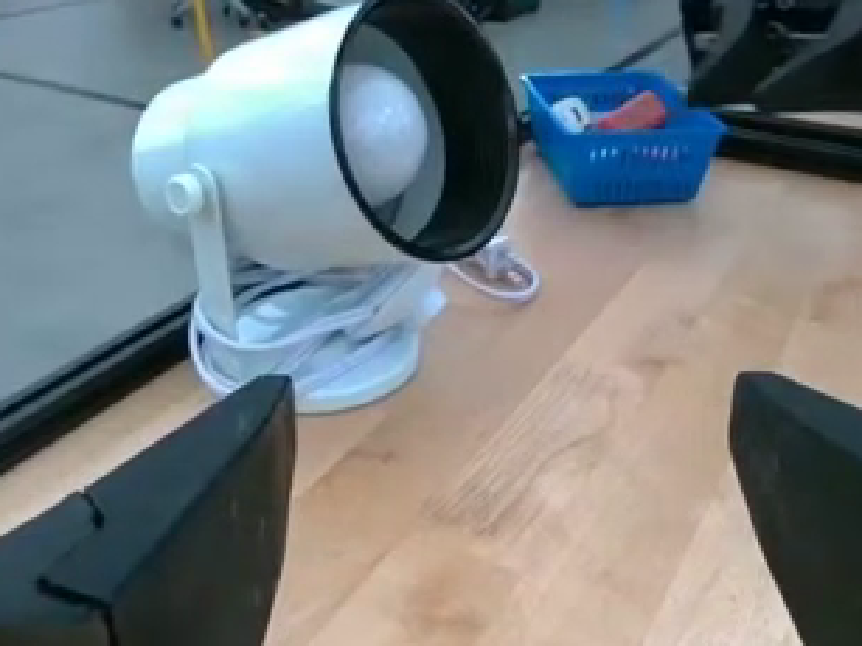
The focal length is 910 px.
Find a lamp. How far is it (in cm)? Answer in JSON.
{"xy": [327, 153], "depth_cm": 32.0}
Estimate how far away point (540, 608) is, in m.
0.313
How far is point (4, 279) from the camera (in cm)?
226.2
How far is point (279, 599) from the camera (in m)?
0.317
